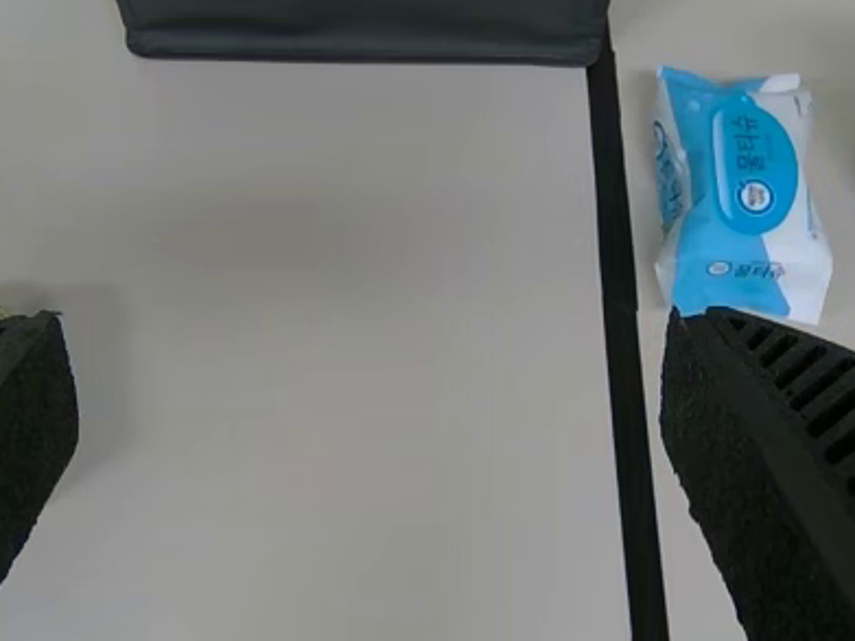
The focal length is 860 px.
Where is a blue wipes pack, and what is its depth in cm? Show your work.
Location: (746, 246)
Edges: (660, 197), (808, 194)
Size in the image = sqrt((808 - 660)**2 + (197 - 194)**2) = 148 px
Physical size ~ 7.8 cm
Distance = focal length * physical size / size in the image = 860 * 7.8 / 148 = 45.3 cm
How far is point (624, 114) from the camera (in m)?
0.529
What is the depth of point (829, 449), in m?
0.084
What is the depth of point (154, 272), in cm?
47.7
